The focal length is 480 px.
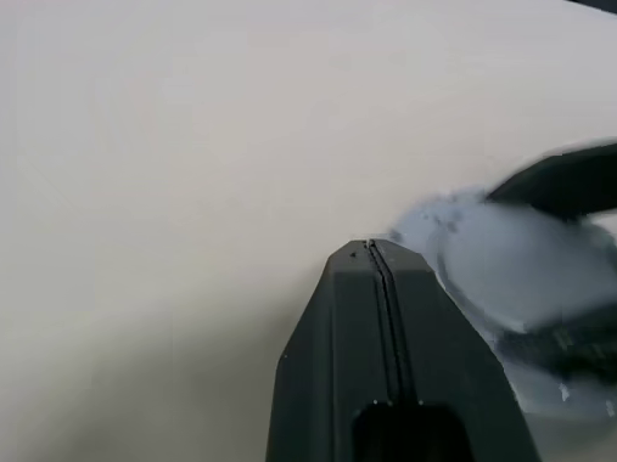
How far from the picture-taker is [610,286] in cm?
14.8

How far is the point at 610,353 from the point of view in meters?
0.111

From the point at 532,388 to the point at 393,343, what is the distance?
0.085 m

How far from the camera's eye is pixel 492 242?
0.530 ft

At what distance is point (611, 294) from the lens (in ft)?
0.473

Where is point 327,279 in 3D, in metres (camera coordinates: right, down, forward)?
(0.003, 0.007, 0.076)

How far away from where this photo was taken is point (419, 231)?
0.171 meters

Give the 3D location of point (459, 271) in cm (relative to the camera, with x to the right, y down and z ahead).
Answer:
(4.8, 1.3, 15.0)

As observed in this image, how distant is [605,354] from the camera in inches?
4.40

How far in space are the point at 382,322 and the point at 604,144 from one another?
0.143 metres

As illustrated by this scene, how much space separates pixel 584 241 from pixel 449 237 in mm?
49

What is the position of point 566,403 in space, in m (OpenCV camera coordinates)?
(0.069, 0.046, 0.126)

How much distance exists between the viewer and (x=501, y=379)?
6.1 cm

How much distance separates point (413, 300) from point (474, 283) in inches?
3.32

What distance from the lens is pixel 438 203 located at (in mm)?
183

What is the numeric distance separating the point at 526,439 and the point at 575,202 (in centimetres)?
14.1

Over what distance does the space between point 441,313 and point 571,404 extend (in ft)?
0.281

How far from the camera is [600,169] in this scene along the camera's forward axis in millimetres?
163
